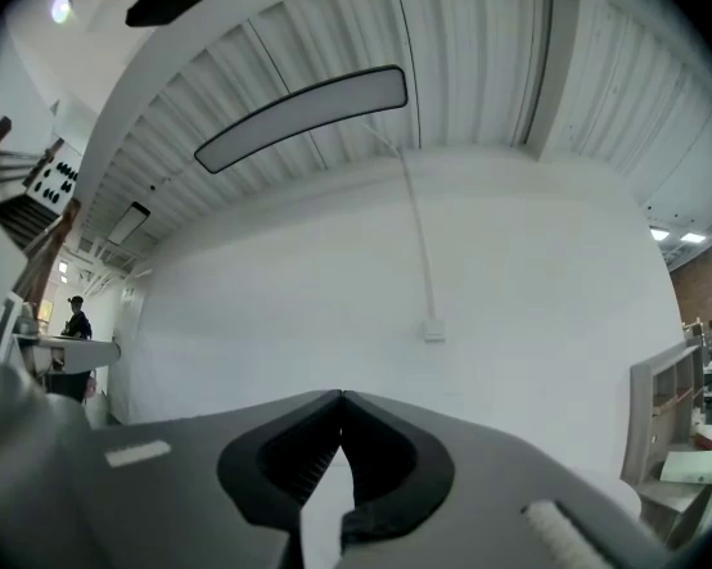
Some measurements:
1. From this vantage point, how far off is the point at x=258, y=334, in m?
Maybe 0.985 m.
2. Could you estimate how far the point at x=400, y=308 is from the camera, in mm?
The camera is 854 mm from the point at x=400, y=308.
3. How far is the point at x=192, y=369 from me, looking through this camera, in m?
Estimated at 1.024 m.
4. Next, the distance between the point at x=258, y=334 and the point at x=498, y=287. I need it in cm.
Somewhere around 123.6 cm.
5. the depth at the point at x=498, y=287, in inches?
About 30.6 in.
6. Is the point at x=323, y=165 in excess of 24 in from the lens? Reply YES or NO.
YES
